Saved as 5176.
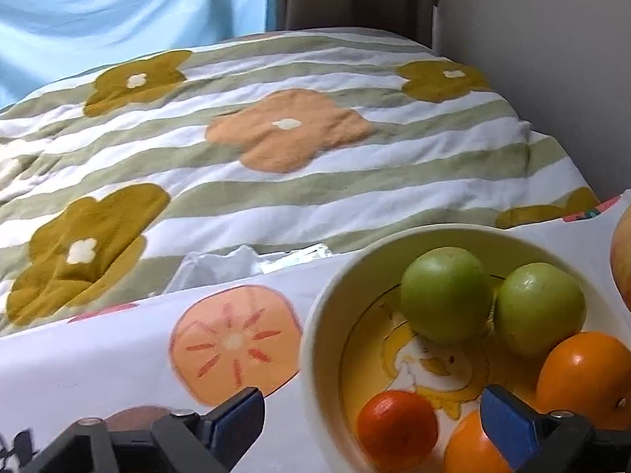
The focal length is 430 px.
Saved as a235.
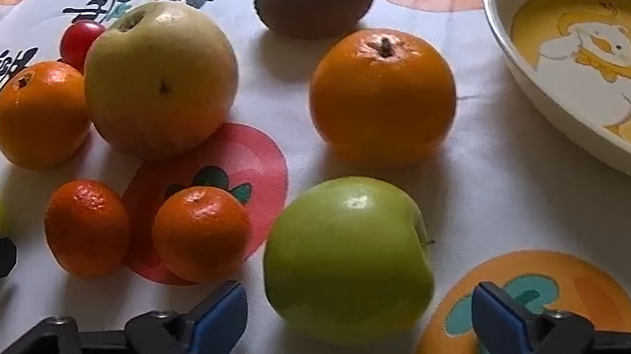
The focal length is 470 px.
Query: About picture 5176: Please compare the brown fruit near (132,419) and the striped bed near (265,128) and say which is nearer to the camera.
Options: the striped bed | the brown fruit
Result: the brown fruit
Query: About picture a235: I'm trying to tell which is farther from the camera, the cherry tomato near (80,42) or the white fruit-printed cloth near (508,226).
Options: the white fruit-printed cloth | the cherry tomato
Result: the cherry tomato
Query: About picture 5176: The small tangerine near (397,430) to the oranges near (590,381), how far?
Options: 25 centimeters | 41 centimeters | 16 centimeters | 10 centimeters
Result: 10 centimeters
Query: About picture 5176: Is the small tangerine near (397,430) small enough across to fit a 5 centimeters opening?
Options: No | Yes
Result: Yes
